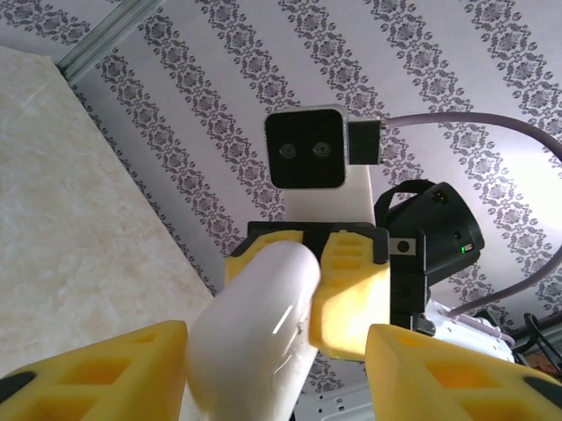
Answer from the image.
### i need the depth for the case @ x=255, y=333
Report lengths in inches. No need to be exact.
3 inches

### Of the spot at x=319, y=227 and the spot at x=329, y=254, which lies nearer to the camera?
the spot at x=329, y=254

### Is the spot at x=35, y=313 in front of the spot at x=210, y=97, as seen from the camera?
yes

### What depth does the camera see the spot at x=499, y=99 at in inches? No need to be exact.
25 inches

